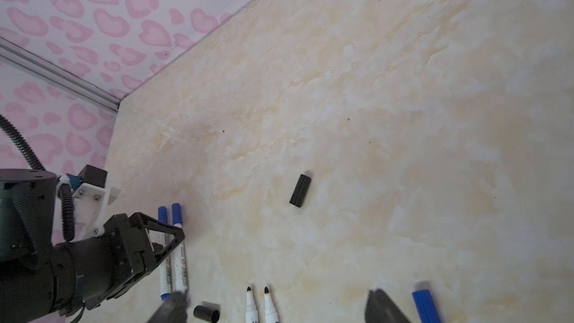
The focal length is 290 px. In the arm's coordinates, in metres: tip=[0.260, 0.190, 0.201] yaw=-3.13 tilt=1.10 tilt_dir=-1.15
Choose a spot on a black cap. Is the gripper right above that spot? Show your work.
Black cap: at (207, 313)
Going straight down, the gripper lands at: (417, 306)
Offset right in the picture ~ -0.237 m
Offset up in the picture ~ -0.005 m
Picture right, in the arm's axes = (cos(yaw), sin(yaw)) = (cos(-3.13), sin(-3.13)) = (-1.000, -0.012)
Picture up, in the arm's axes = (-sin(yaw), cos(yaw)) = (0.012, -1.000)
Move = offset right * picture right + offset up * picture up = -0.237 * (-1.000, -0.012) + (-0.005) * (0.012, -1.000) = (0.237, 0.008) m
New position = tip + move = (0.260, 0.190) + (0.237, 0.008) = (0.497, 0.198) m
Distance to move = sqrt(0.237**2 + 0.008**2) = 0.237 m
Lined up (within 0.02 m)? 0.237 >= 0.02, so no
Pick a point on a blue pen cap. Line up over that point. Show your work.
Blue pen cap: at (423, 297)
Going straight down, the gripper lands at: (417, 306)
Offset right in the picture ~ 0.005 m
Offset up in the picture ~ 0.006 m
Picture right, in the arm's axes = (cos(yaw), sin(yaw)) = (cos(-3.13), sin(-3.13)) = (-1.000, -0.012)
Picture up, in the arm's axes = (-sin(yaw), cos(yaw)) = (0.012, -1.000)
Move = offset right * picture right + offset up * picture up = 0.005 * (-1.000, -0.012) + 0.006 * (0.012, -1.000) = (-0.005, -0.006) m
New position = tip + move = (0.260, 0.190) + (-0.005, -0.006) = (0.255, 0.184) m
Distance to move = sqrt((-0.005)**2 + (-0.006)**2) = 0.008 m
Already lined up (within 0.02 m)? 0.008 < 0.02, so yes
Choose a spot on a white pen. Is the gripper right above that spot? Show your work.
White pen: at (272, 320)
Going straight down, the gripper lands at: (417, 306)
Offset right in the picture ~ -0.140 m
Offset up in the picture ~ -0.010 m
Picture right, in the arm's axes = (cos(yaw), sin(yaw)) = (cos(-3.13), sin(-3.13)) = (-1.000, -0.012)
Picture up, in the arm's axes = (-sin(yaw), cos(yaw)) = (0.012, -1.000)
Move = offset right * picture right + offset up * picture up = -0.140 * (-1.000, -0.012) + (-0.010) * (0.012, -1.000) = (0.140, 0.012) m
New position = tip + move = (0.260, 0.190) + (0.140, 0.012) = (0.400, 0.202) m
Distance to move = sqrt(0.140**2 + 0.012**2) = 0.141 m
Lined up (within 0.02 m)? 0.141 >= 0.02, so no
